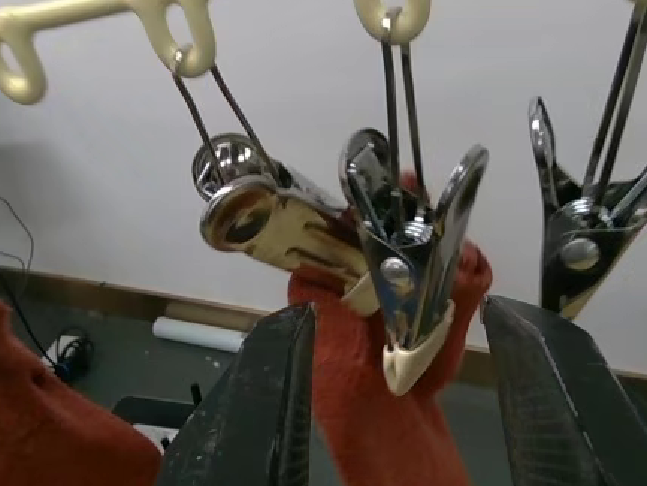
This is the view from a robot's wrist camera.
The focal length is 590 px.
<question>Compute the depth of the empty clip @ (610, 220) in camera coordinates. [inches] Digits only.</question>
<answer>6</answer>
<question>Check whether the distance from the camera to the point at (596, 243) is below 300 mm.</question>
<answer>Yep.</answer>
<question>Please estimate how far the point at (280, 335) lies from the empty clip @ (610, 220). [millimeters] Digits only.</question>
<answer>111</answer>
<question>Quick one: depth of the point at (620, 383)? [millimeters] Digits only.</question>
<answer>71</answer>
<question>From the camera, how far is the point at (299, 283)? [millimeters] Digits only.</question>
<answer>216</answer>
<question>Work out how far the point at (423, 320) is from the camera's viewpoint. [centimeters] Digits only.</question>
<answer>17</answer>
